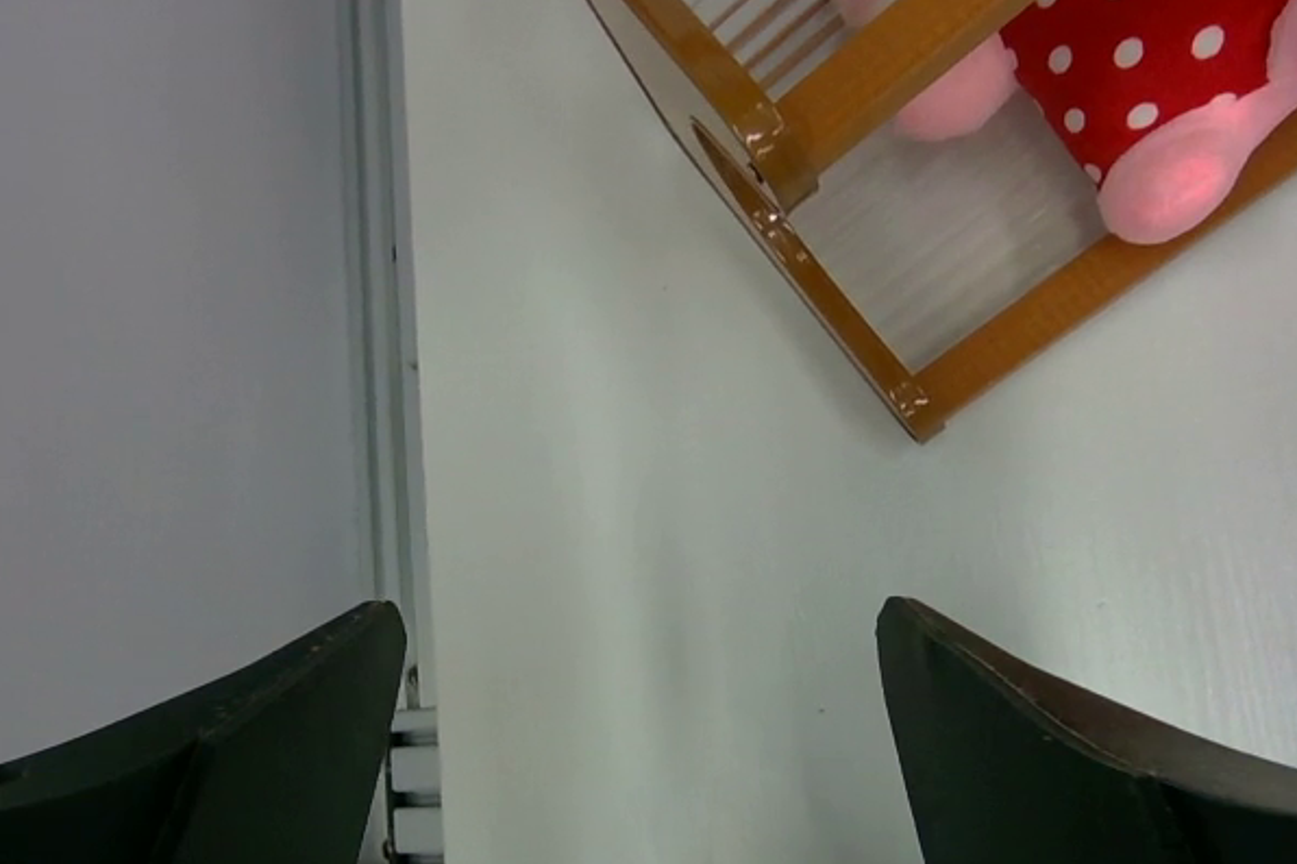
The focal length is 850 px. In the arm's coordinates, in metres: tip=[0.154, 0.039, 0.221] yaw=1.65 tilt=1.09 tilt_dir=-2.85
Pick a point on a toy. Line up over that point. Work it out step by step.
Toy: at (1158, 85)
Going straight down, the gripper lands at: (841, 646)
Error right in the image ≈ 0.115 m
Error up in the image ≈ 0.165 m
Image right, in the arm's axes = (cos(yaw), sin(yaw)) = (cos(1.65), sin(1.65)) = (-0.079, 0.997)
Image up, in the arm's axes = (-sin(yaw), cos(yaw)) = (-0.997, -0.079)
Move = error right × image right + error up × image up = 0.115 × (-0.079, 0.997) + 0.165 × (-0.997, -0.079) = (-0.174, 0.102) m
New position = tip + move = (0.154, 0.039) + (-0.174, 0.102) = (-0.020, 0.141) m
Distance to move = √((-0.174)² + 0.102²) = 0.202 m
Lined up before the move (within 0.02 m)? 0.202 ≥ 0.02, so no
